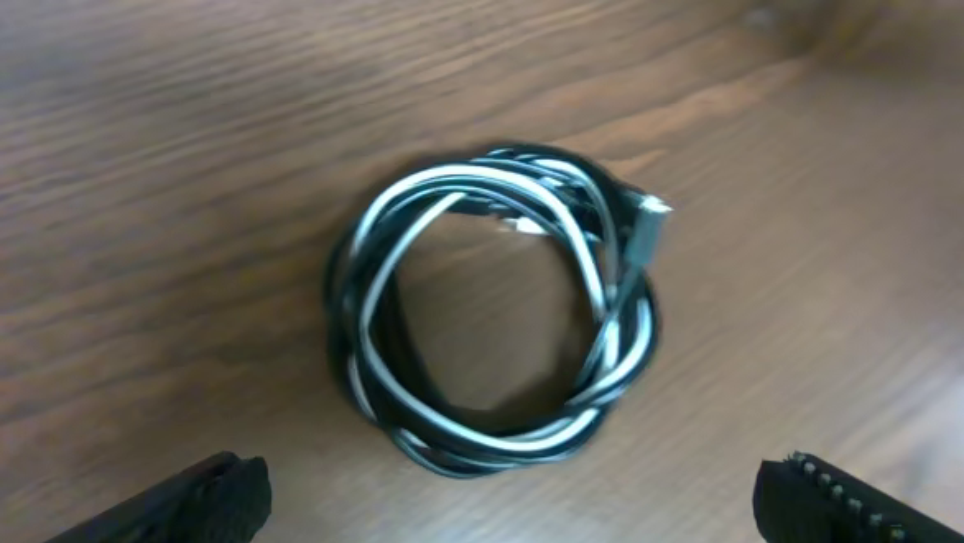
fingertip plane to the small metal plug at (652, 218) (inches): 4.7
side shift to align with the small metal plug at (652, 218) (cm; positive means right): +5.1
